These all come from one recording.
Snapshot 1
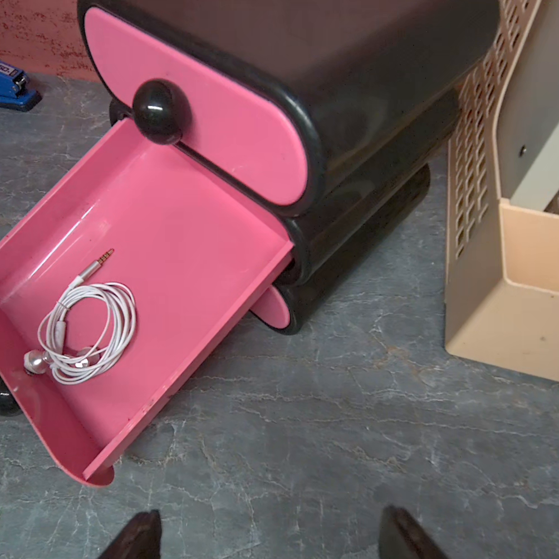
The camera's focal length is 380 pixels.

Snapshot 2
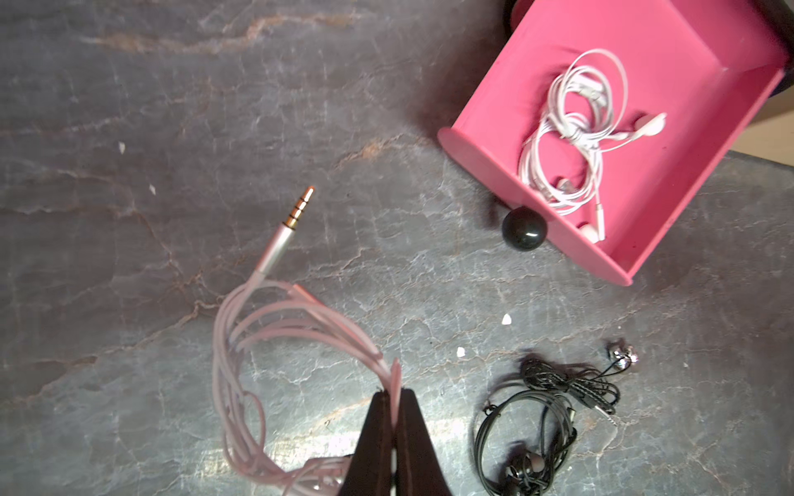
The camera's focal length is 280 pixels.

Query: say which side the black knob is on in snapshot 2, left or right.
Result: right
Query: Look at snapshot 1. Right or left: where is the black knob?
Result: left
